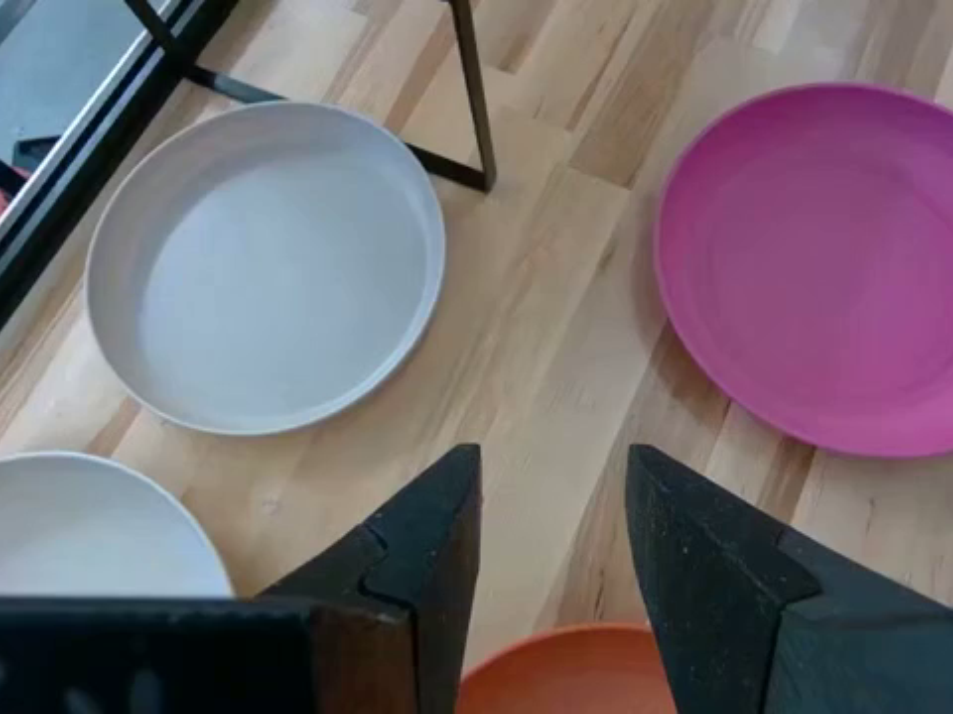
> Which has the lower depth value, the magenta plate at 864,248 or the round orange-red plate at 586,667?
the round orange-red plate
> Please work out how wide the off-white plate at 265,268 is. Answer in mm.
about 186 millimetres
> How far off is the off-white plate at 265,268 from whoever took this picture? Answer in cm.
about 34.7 centimetres
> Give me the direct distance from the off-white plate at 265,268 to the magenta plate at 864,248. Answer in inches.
about 12.5 inches
